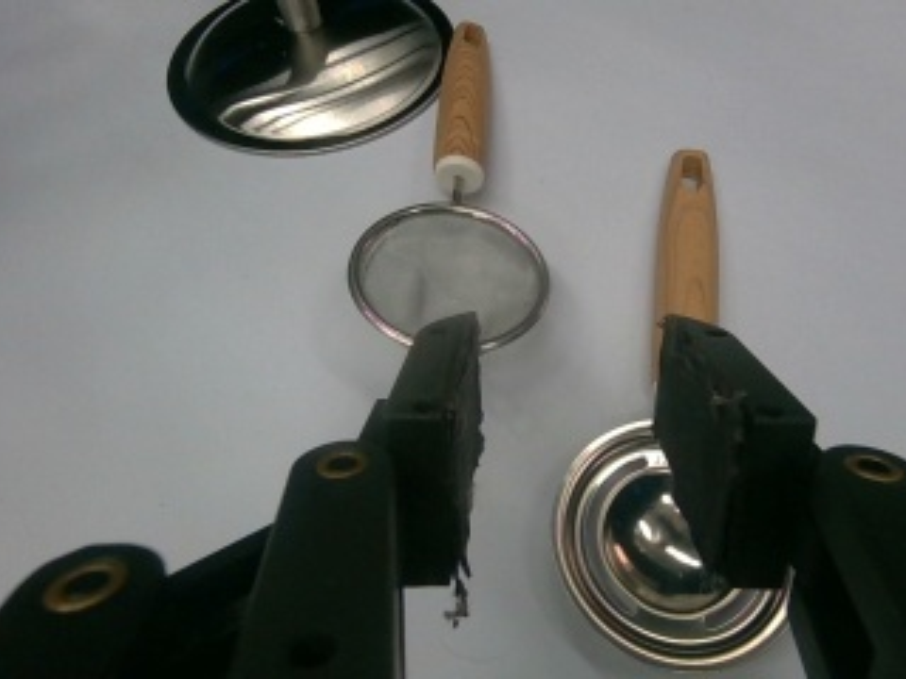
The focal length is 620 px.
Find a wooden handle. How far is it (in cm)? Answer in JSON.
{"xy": [462, 134], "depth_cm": 25.2}
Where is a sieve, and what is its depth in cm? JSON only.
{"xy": [445, 261], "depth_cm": 24.6}
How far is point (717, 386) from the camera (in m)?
0.082
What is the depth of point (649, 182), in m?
0.273
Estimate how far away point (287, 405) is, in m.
0.220
